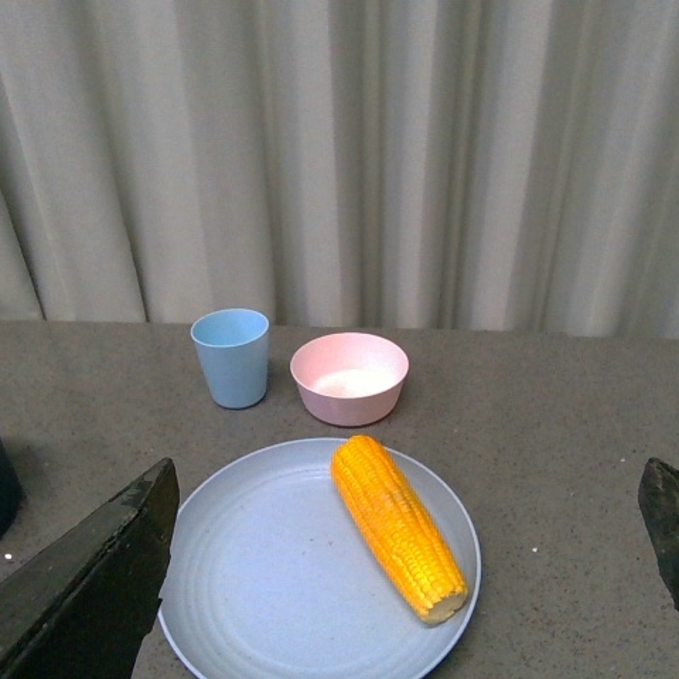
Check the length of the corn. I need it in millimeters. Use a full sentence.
Taking its longest dimension, the corn measures about 149mm.

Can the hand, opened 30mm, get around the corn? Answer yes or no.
no

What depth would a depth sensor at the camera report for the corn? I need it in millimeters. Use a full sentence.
As far as I can tell, the corn is 379mm from the camera.

